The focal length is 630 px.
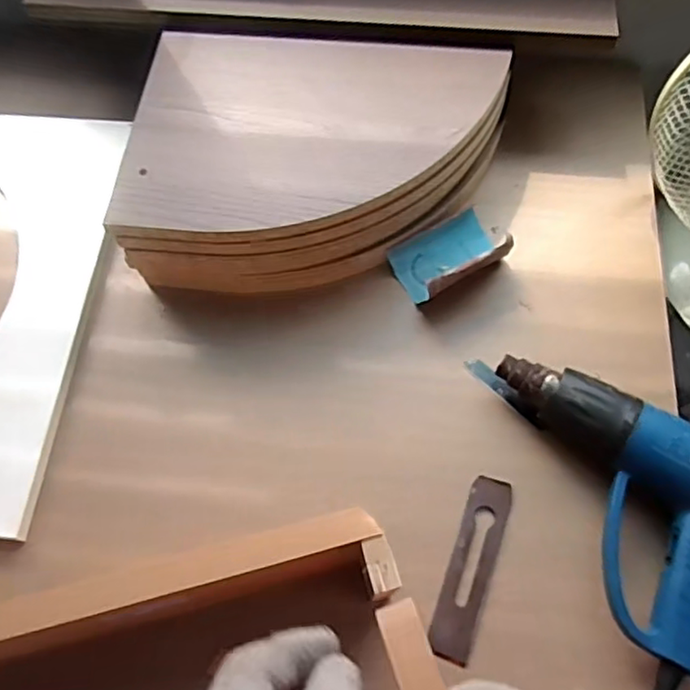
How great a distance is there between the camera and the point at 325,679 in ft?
1.051

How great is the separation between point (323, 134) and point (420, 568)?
419mm

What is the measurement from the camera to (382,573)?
41.2cm

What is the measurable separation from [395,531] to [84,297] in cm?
39.7

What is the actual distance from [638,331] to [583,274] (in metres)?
0.081

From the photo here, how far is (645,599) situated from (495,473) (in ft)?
0.516

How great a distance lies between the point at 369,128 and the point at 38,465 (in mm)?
452

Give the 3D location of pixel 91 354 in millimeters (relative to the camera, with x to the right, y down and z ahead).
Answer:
(-255, 9, 638)

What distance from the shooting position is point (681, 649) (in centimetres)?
49.1

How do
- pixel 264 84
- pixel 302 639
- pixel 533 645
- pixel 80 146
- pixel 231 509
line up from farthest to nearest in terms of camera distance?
pixel 80 146 → pixel 264 84 → pixel 231 509 → pixel 533 645 → pixel 302 639

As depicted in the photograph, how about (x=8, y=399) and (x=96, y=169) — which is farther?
(x=96, y=169)

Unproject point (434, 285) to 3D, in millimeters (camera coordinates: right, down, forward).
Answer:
(88, -59, 620)

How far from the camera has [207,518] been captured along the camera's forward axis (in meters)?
0.588

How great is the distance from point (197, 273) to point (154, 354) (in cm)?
9.5

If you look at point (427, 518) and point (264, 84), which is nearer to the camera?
point (427, 518)

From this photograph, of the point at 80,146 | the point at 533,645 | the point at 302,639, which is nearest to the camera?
the point at 302,639

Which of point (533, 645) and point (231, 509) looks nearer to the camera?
point (533, 645)

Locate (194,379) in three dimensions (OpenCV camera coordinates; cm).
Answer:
(-15.0, 3.5, 63.3)

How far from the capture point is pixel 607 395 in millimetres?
553

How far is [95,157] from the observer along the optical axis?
782mm

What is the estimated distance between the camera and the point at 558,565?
1.827 ft

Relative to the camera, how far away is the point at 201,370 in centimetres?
63.9

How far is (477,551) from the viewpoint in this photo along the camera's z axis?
56.4 centimetres
